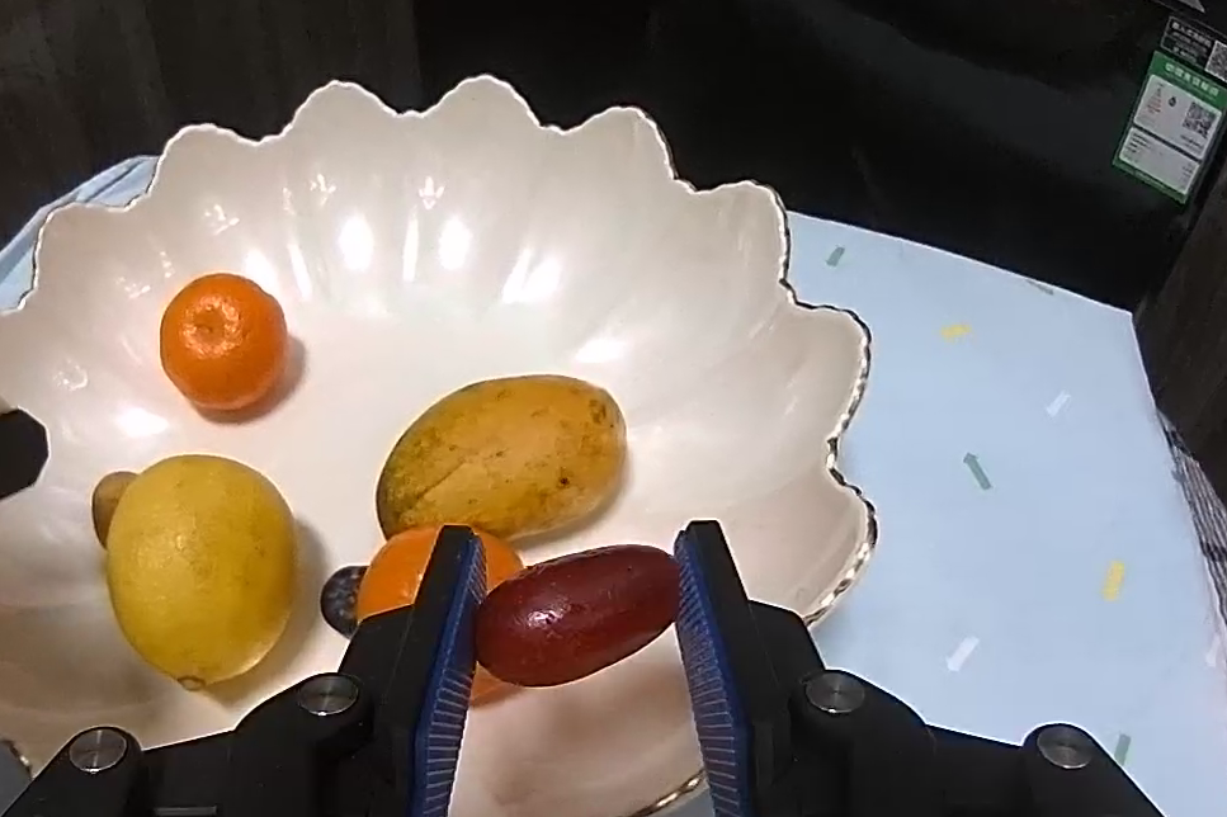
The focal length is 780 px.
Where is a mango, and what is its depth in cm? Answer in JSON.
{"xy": [504, 458], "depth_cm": 20.9}
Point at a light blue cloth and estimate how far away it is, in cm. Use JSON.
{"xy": [1011, 483], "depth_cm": 24.1}
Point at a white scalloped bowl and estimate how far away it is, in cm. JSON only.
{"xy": [369, 114], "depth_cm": 29.6}
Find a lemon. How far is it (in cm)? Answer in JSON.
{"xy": [202, 566], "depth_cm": 16.7}
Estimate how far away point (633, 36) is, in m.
0.490
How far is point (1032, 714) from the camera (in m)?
0.183
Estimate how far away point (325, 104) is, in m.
0.293
